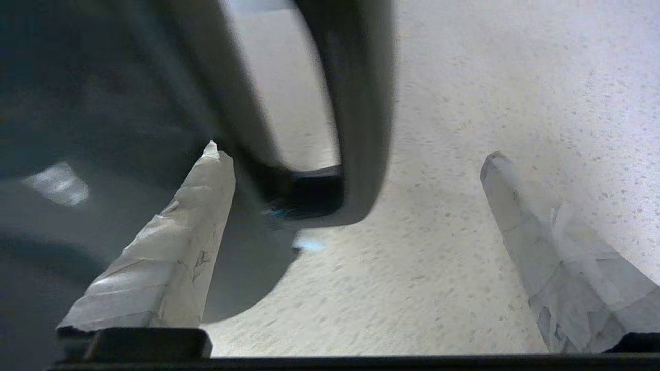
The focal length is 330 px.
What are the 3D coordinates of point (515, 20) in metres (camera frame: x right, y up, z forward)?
(0.177, 0.161, 0.315)

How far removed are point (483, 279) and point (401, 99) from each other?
155 mm

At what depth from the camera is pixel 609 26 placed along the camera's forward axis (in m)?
0.30

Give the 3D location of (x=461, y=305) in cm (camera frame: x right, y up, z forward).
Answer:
(8.0, -7.3, 20.5)

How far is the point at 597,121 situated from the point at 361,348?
0.820 feet

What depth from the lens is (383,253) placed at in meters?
0.22

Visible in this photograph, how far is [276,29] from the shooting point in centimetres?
33.0

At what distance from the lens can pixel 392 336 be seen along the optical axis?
0.20 m

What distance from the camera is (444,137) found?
0.858 ft

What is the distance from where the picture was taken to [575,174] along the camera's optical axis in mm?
243

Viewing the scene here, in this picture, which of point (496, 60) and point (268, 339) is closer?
point (268, 339)

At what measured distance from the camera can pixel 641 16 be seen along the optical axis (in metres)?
0.31

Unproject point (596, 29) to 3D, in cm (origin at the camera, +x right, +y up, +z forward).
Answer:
(24.4, 14.6, 30.2)

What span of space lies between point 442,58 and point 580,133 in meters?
0.13

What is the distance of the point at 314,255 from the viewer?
224mm

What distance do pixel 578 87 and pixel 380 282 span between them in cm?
23.3

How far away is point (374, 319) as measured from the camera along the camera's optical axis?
0.670 feet

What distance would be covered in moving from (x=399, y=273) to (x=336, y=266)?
4.1cm

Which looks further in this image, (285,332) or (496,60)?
(496,60)

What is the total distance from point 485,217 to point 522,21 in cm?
21.2
